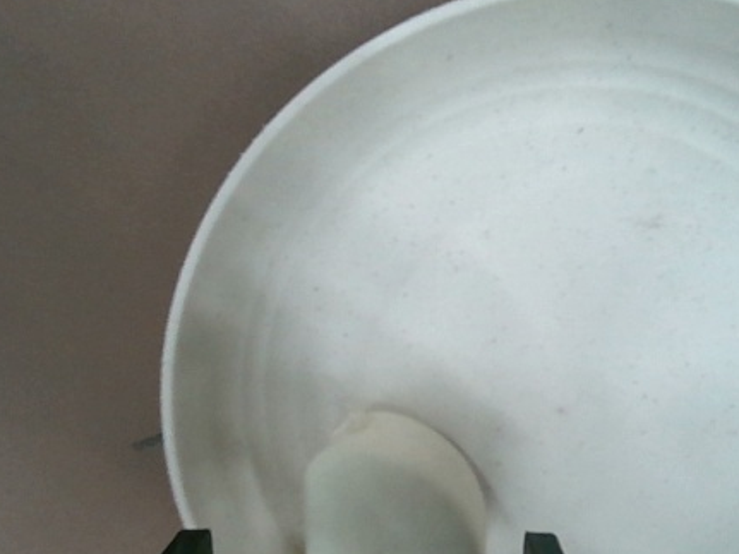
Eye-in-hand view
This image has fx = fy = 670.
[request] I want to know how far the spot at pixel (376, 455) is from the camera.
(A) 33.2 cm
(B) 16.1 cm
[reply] B
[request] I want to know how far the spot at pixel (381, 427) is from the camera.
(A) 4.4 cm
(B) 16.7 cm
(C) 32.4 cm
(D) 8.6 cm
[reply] B
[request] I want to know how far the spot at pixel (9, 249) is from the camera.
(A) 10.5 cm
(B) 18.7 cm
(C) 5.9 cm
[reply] B
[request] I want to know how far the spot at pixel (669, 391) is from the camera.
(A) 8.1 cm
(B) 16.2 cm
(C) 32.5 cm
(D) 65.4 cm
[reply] B
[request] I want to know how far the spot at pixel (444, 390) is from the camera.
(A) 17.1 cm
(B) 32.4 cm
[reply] A
